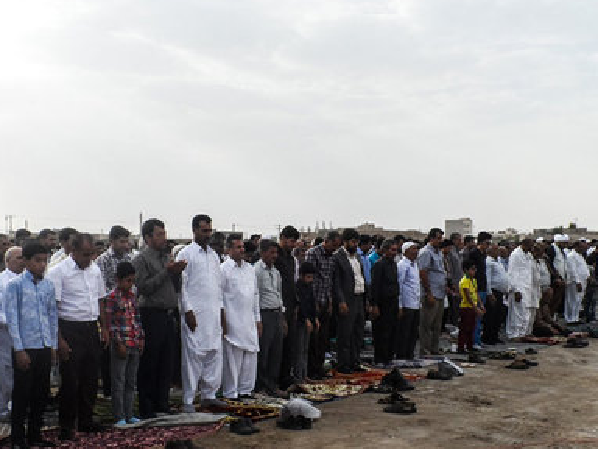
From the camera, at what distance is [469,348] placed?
11.3 meters

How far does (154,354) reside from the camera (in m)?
6.64

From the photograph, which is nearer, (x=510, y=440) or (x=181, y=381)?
(x=510, y=440)

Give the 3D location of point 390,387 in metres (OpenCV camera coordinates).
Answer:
(1.06, 1.89, 7.96)

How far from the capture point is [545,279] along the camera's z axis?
527 inches

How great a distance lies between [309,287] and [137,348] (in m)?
2.69

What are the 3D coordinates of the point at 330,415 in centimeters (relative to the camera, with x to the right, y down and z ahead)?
(32, 189, 676)

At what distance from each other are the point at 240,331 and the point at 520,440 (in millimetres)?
3122

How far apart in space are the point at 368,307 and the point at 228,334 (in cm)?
273

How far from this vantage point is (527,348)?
1154cm

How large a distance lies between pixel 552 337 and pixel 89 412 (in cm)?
942

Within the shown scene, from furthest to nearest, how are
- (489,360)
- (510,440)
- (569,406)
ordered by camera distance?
(489,360) → (569,406) → (510,440)

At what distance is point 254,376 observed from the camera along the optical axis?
25.4 ft

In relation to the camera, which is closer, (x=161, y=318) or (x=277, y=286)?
(x=161, y=318)

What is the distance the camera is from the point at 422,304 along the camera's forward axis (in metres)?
10.7

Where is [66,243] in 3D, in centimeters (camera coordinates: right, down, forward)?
(-244, 21, 730)

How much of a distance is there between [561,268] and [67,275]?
11.8 m

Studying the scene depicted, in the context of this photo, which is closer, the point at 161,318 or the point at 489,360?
the point at 161,318

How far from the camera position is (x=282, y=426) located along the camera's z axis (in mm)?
6275

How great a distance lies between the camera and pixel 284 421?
628 cm

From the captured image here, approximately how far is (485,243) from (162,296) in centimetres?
719

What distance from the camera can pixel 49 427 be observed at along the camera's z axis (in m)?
6.18

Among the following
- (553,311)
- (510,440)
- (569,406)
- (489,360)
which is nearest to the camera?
(510,440)
